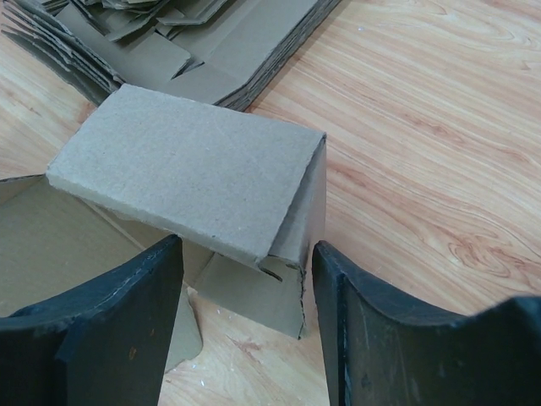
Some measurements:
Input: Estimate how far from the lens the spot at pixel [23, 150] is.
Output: about 14.4 in
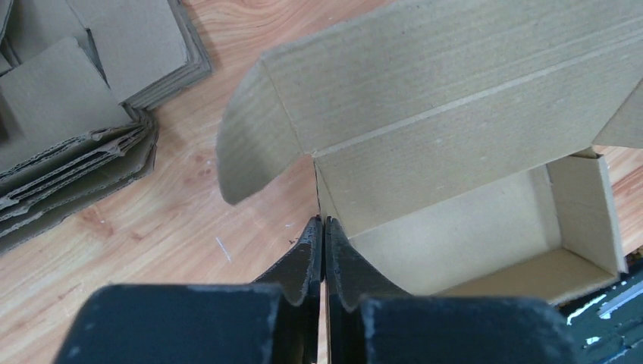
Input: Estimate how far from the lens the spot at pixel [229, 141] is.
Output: about 4.4 in
